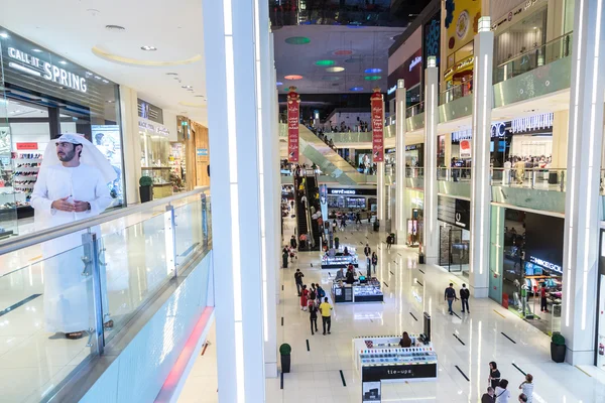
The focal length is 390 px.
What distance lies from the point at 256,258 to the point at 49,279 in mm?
1315

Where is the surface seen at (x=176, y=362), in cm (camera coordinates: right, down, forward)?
(-111, 142, 347)

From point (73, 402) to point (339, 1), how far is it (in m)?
23.4

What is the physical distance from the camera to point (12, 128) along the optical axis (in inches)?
488

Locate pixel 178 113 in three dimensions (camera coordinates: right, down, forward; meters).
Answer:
(-7.57, -5.41, 24.17)

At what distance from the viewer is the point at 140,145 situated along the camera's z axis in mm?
17641

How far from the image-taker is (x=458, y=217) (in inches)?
655

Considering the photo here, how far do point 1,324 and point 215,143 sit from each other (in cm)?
160

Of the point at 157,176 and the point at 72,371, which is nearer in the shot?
the point at 72,371

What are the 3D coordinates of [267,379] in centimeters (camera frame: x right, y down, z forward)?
(-75, 384, 851)

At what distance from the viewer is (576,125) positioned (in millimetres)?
8766

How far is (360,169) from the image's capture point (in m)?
30.2

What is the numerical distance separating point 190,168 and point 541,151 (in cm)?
2114

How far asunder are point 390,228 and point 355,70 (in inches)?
836

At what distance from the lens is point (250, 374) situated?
2.99 m

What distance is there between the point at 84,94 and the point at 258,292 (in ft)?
41.3

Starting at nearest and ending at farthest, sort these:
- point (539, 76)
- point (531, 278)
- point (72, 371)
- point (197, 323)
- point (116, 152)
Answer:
point (72, 371) → point (197, 323) → point (539, 76) → point (531, 278) → point (116, 152)

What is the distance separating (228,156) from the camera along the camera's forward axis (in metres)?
2.77

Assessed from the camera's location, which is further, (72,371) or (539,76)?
(539,76)

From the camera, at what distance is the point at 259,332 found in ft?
9.75

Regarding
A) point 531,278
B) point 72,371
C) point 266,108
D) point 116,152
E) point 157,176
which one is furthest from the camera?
point 157,176

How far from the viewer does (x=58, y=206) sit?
313 centimetres

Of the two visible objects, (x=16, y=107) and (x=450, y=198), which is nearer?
(x=16, y=107)
